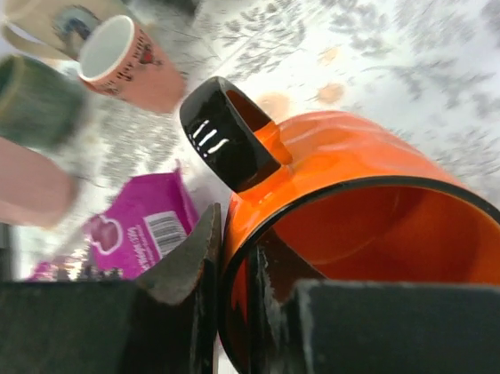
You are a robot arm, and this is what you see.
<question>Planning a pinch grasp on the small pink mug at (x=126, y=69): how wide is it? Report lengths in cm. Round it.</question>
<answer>6 cm.</answer>
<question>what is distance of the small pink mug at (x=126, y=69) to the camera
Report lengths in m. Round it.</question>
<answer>0.33 m.</answer>
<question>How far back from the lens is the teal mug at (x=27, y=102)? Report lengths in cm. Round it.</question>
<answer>43 cm.</answer>
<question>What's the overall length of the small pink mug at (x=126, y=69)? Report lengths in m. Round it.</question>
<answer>0.10 m.</answer>
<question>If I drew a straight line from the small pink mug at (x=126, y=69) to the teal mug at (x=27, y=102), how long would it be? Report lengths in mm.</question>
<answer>180 mm.</answer>
